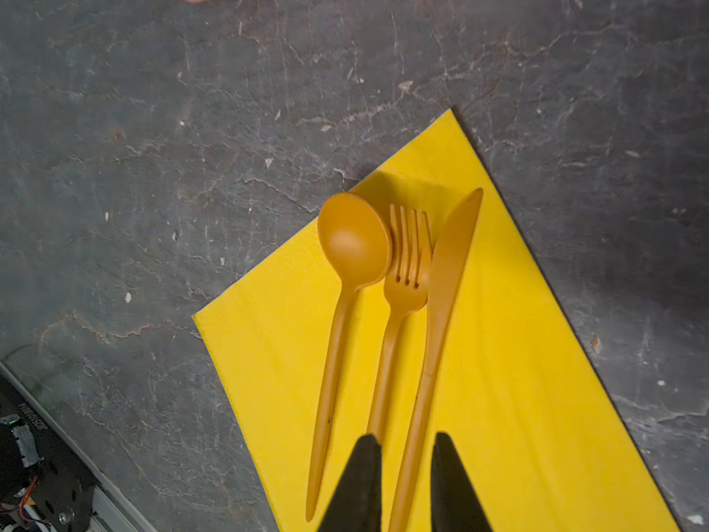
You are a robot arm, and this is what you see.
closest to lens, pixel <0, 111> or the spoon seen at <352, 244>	The spoon seen at <352, 244>.
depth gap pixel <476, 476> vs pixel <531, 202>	0.028 m.
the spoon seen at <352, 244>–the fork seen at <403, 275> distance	0.027 m.
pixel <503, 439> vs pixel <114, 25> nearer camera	Pixel <503, 439>.
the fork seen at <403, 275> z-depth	0.179 m.
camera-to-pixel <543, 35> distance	0.137 m.
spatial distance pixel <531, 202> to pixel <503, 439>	0.097 m.
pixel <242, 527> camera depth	0.271 m.
